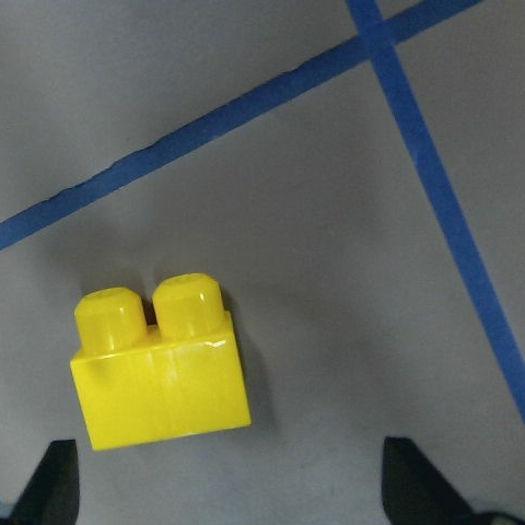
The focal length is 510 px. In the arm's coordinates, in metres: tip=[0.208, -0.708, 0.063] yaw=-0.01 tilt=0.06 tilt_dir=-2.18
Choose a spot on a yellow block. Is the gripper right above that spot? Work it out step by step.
Yellow block: at (160, 382)
Where the gripper would land: (230, 411)
Offset right in the picture ≈ -0.025 m
Offset up in the picture ≈ 0.011 m
Picture right, in the arm's axes = (cos(yaw), sin(yaw)) = (cos(-0.01), sin(-0.01)) = (1.000, -0.010)
Picture up, in the arm's axes = (-sin(yaw), cos(yaw)) = (0.010, 1.000)
Move = offset right × picture right + offset up × picture up = -0.025 × (1.000, -0.010) + 0.011 × (0.010, 1.000) = (-0.025, 0.011) m
Goal = tip + move = (0.208, -0.708) + (-0.025, 0.011) = (0.183, -0.697) m
Distance to move = √((-0.025)² + 0.011²) = 0.027 m
Lined up (within 0.02 m)? 0.027 ≥ 0.02, so no
